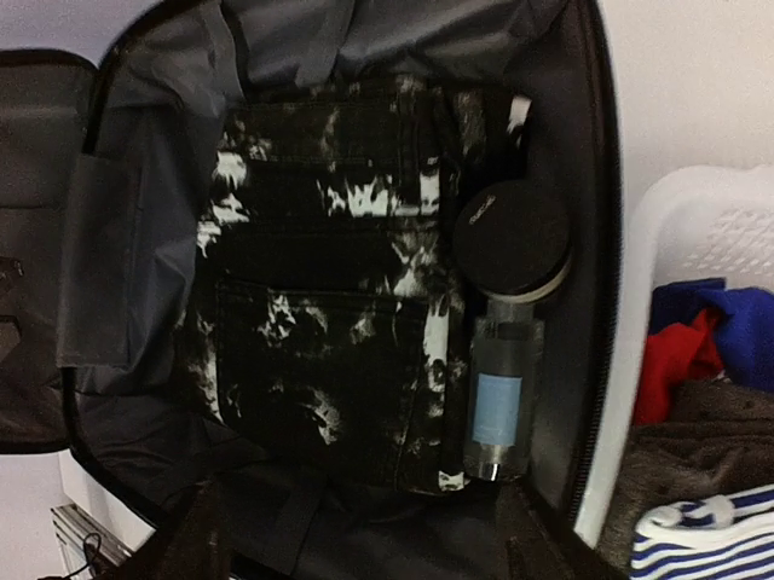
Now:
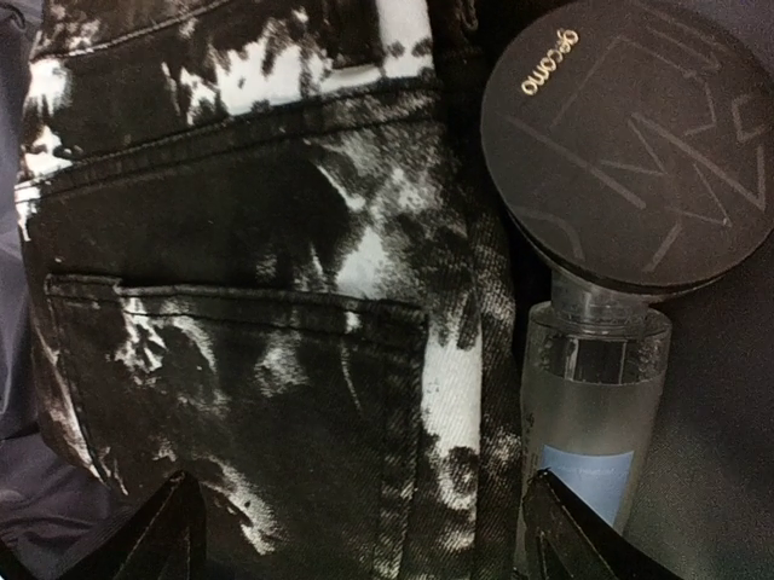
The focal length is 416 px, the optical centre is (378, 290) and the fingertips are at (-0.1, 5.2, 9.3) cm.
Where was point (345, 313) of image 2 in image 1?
[396, 302]
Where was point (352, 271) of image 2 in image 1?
[401, 286]
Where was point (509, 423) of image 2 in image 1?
[460, 355]
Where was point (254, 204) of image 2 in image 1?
[360, 256]
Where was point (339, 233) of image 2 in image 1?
[397, 271]
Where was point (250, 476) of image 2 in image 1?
[332, 394]
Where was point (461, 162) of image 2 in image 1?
[445, 247]
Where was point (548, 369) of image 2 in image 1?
[484, 337]
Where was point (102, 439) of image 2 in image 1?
[233, 379]
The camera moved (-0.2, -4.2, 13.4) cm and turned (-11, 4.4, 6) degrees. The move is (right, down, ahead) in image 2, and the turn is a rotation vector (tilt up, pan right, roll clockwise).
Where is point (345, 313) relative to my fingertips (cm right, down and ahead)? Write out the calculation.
In image 1: (396, 302)
Lens distortion: small
With the camera's turn undone = (396, 302) rotated by (11, -4.4, -6) degrees = (361, 221)
Parallax in y = 221 - 313 = -92 px
Pixels from centre = 221 - 290 = -69 px
Depth = (focal length * move down - pixels from centre * move ahead) / parallax = (416 * (-4.2) - (-69) * 13.4) / (-92) = (-1747.2 - (-924.6)) / (-92) = -822.6 / (-92) = 8.9 cm
Right of the camera = (x - centre x) * depth / focal length = (345 - 378) * 8.9 / 416 = -0.7 cm
Down from the camera = (y - centre y) * depth / focal length = (313 - 290) * 8.9 / 416 = 0.5 cm
Offset = (right, down, depth) - fingertips = (-0.7, 0.5, 8.9) - (-0.1, 5.2, 9.3) = (-0.6, -4.7, -0.4) cm
Between the fingers? no
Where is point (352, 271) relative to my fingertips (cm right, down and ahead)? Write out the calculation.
In image 1: (401, 286)
Lens distortion: small
With the camera's turn undone = (401, 286) rotated by (11, -4.4, -6) degrees = (364, 204)
Parallax in y = 204 - 271 = -67 px
Pixels from centre = 204 - 290 = -86 px
Depth = (focal length * move down - pixels from centre * move ahead) / parallax = (416 * (-4.2) - (-86) * 13.4) / (-67) = (-1747.2 - (-1152.4)) / (-67) = -594.8 / (-67) = 8.9 cm
Right of the camera = (x - centre x) * depth / focal length = (352 - 378) * 8.9 / 416 = -0.6 cm
Down from the camera = (y - centre y) * depth / focal length = (271 - 290) * 8.9 / 416 = -0.4 cm
Offset = (right, down, depth) - fingertips = (-0.6, -0.4, 8.9) - (-0.1, 5.2, 9.3) = (-0.5, -5.6, -0.4) cm
Between the fingers? no
